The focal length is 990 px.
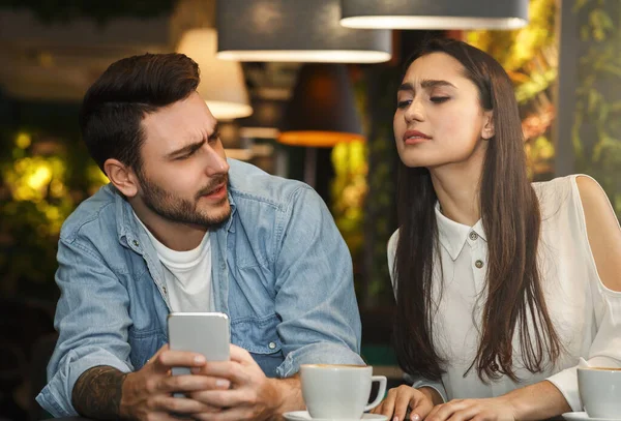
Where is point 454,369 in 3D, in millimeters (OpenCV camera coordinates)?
(364, 402, 2484)

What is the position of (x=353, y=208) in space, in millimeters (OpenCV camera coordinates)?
(472, -23, 10828)

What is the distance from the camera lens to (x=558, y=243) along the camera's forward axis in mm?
2459

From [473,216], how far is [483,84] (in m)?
0.34

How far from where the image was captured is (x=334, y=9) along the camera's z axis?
285 centimetres

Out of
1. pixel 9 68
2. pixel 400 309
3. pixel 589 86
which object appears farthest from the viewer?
pixel 9 68

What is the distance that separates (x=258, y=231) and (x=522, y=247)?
659 millimetres

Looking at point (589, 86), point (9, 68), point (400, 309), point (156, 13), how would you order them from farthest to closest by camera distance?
point (9, 68) > point (156, 13) > point (589, 86) > point (400, 309)

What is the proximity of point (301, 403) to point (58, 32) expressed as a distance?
9759mm

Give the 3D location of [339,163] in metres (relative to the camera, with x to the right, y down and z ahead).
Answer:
(0.33, -0.53, 11.16)

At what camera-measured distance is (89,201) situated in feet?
8.64

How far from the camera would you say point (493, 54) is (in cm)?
464

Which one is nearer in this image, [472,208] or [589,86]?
[472,208]

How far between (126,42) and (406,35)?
6.67m

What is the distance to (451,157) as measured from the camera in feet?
8.10

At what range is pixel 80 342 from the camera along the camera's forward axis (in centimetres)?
231

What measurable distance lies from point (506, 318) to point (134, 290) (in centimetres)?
94

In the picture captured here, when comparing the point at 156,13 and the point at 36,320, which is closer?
the point at 36,320

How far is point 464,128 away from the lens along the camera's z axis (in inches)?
97.2

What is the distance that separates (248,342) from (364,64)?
5499 millimetres

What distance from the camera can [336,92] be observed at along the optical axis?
560 centimetres

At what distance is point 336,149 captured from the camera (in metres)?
11.3

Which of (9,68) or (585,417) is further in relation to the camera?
(9,68)
